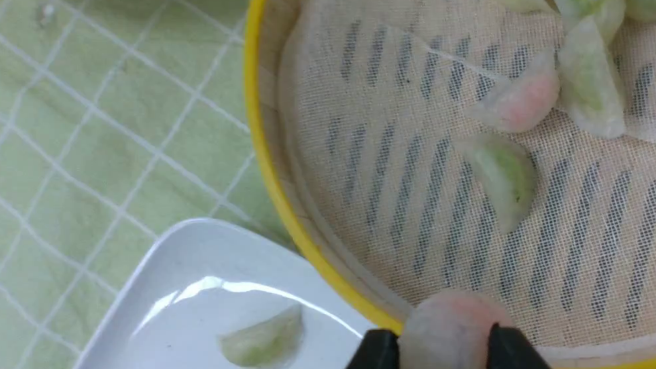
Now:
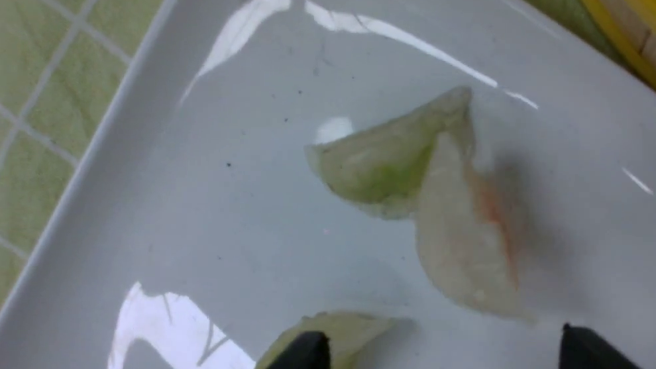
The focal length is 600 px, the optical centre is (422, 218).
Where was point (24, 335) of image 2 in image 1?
out of view
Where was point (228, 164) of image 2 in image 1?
[169, 348]
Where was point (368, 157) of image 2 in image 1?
[247, 342]
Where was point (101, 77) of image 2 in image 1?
[95, 300]
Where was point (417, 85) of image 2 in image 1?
[271, 303]
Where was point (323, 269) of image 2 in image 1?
out of view
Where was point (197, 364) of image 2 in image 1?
out of view
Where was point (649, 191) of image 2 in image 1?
hidden
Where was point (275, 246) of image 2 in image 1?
out of view
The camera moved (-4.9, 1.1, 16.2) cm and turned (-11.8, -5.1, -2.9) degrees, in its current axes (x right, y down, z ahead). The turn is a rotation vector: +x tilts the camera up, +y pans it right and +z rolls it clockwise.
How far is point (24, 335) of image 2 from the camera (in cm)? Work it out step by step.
Same point in image 1: out of view, so can't triangulate
Depth: about 20.0 cm
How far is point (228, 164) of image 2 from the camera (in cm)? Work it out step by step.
Same point in image 1: (169, 348)
Lens distortion: small
Without the rotation = (169, 348) rotated by (11.8, 5.1, 2.9) degrees = (231, 209)
Disparity in y = 209 - 164 = 45 px
Pixels from centre = 209 - 218 = -9 px
Depth = (focal length * move down - pixels from centre * move ahead) / disparity = (600 * 1.1 - (-9) * 16.2) / 45 = (660 - (-145.8)) / 45 = 805.8 / 45 = 17.9 cm
